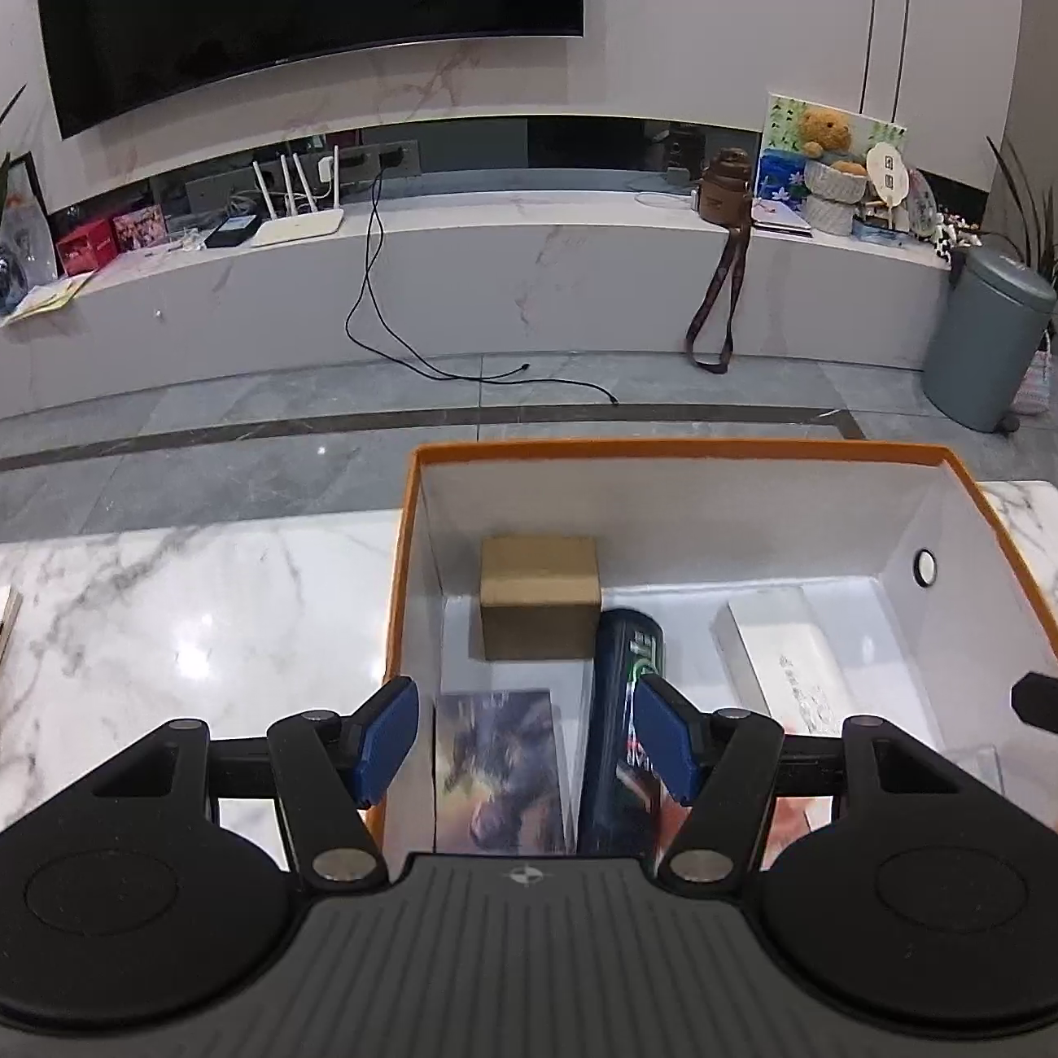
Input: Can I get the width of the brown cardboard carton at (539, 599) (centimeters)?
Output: 5.6
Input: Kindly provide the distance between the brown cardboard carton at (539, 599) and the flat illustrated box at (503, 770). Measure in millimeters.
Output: 80
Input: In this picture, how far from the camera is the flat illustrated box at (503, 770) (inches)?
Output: 10.2
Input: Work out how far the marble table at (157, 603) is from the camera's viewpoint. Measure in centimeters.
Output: 35.3
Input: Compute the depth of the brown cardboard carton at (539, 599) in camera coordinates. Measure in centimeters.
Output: 28.1
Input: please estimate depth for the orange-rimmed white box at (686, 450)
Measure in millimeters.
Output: 273
